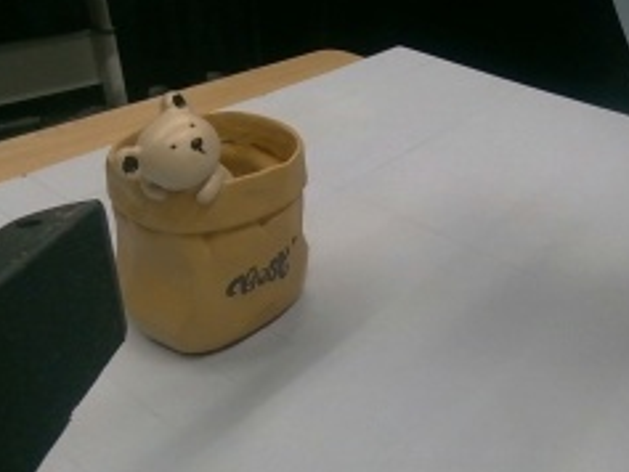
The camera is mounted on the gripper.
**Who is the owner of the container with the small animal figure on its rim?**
The photo does not show who owns the container, so this cannot be determined.

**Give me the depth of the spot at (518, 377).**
Close to 9.3 inches.

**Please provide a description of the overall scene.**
A yellowish-tan container shaped like a folded sack, with a cream bear-like figure leaning over its rim, stands on a white surface. A dark, blocky object enters the view from the left. A strip of light wood is visible behind the white surface, and the background beyond it is mostly dark.

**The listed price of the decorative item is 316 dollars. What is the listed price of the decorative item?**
The listed price of the decorative item is 316 dollars.

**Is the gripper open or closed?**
It cannot be determined with certainty, because only a dark shape that may be part of the gripper is visible at the left edge.

